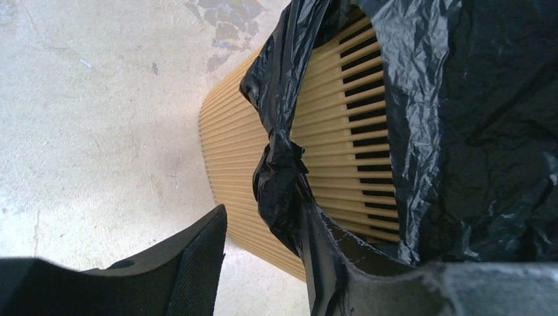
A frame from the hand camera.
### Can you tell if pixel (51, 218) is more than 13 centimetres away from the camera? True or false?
true

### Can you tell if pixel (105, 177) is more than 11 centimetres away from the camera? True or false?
true

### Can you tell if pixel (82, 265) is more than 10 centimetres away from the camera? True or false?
true

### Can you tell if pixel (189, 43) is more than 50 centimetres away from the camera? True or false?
false

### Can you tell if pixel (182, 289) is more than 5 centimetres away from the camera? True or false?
true

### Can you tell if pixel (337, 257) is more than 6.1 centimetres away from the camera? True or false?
true

